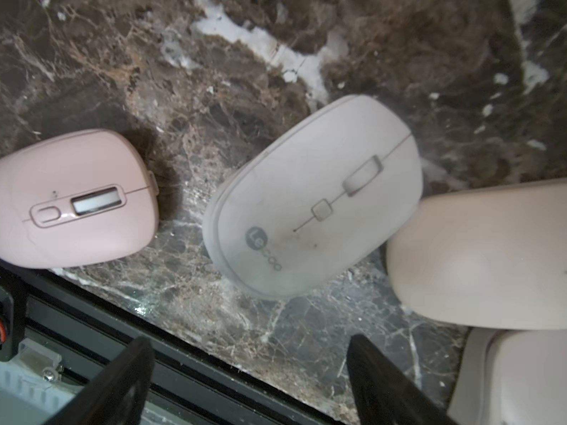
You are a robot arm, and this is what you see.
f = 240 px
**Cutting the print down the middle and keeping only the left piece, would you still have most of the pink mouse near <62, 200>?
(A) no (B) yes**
B

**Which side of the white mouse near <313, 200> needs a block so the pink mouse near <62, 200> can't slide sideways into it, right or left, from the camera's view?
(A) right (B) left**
B

